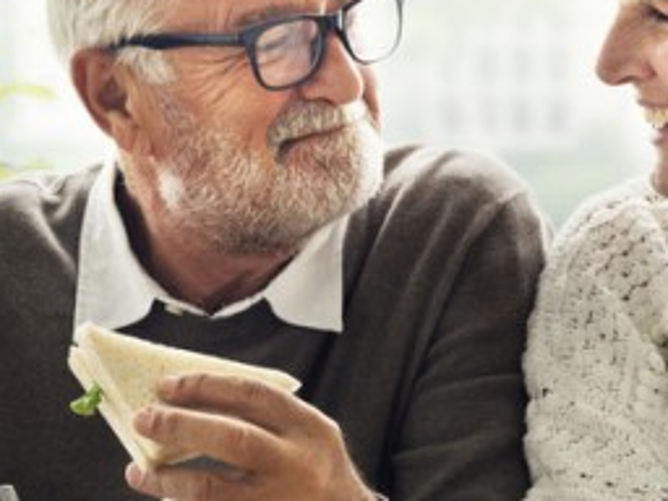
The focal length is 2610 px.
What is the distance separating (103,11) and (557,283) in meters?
0.49

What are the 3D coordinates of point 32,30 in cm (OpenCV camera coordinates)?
(-38, -28, 333)

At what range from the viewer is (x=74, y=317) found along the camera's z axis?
2337mm

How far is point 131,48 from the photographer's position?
2359 millimetres

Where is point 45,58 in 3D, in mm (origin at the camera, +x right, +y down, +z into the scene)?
(-362, -242, 3328)

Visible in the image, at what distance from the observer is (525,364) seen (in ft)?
7.30

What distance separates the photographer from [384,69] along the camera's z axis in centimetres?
332

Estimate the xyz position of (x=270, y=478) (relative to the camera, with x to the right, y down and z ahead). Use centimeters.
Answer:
(-4, 16, 185)

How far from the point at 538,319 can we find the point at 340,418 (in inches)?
7.6

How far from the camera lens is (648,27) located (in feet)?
7.32

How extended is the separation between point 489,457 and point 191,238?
36 centimetres

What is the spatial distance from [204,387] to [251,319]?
20.0 inches

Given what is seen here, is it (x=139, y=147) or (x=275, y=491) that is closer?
(x=275, y=491)

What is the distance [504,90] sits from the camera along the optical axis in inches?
131

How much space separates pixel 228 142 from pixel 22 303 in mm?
236

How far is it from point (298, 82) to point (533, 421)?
375mm

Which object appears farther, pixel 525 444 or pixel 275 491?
pixel 525 444

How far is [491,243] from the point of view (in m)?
2.31

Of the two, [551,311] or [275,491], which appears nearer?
[275,491]

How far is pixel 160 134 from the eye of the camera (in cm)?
236

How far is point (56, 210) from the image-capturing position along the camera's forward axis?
243 cm
